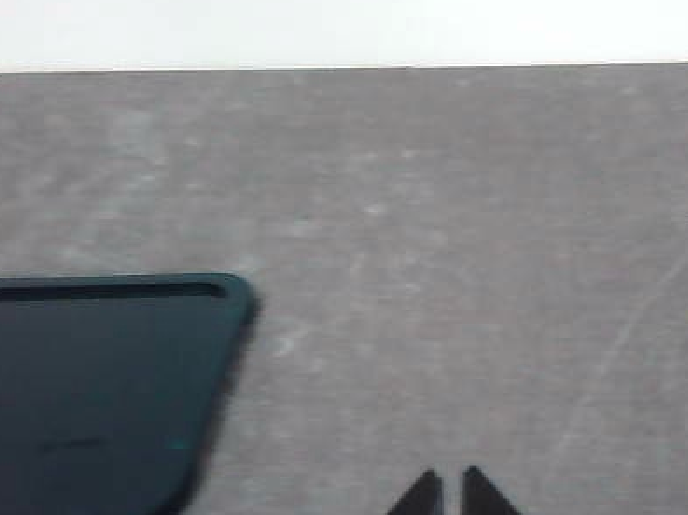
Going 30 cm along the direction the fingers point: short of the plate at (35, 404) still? no
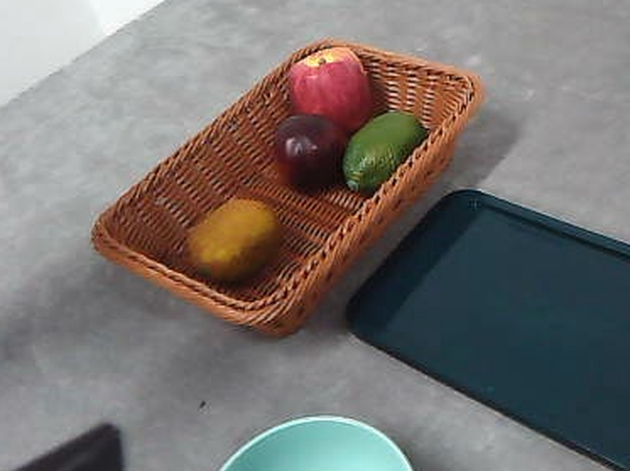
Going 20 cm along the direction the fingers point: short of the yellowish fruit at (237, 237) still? yes
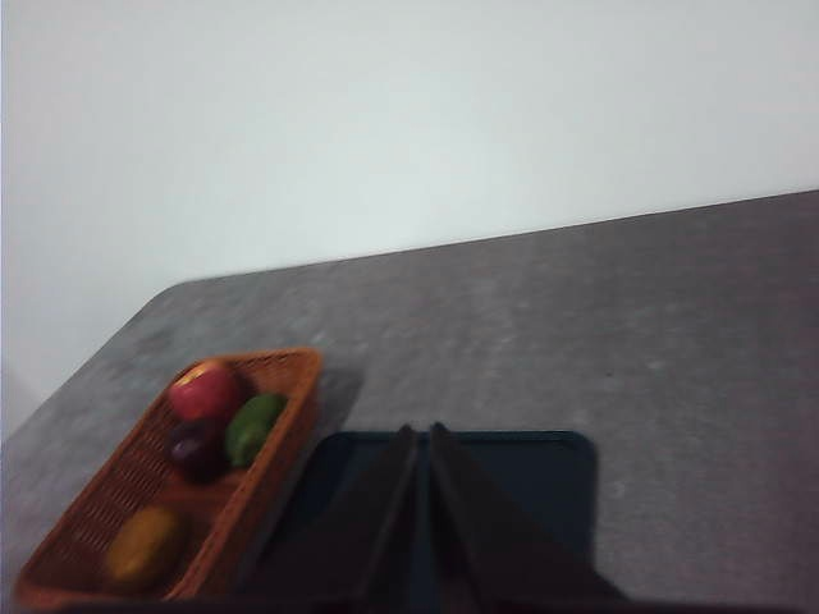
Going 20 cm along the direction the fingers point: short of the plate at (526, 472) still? yes
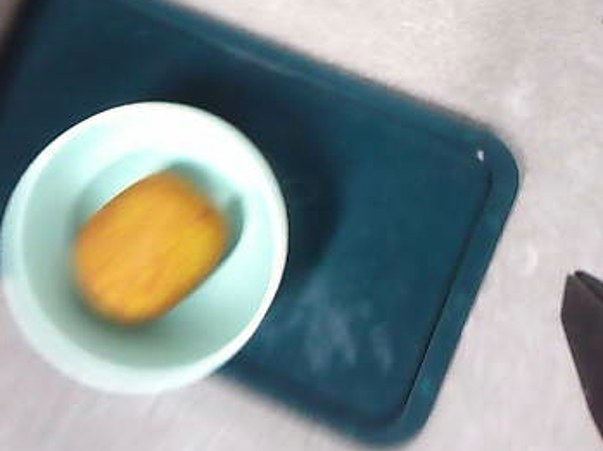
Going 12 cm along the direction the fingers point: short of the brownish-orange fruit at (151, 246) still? yes
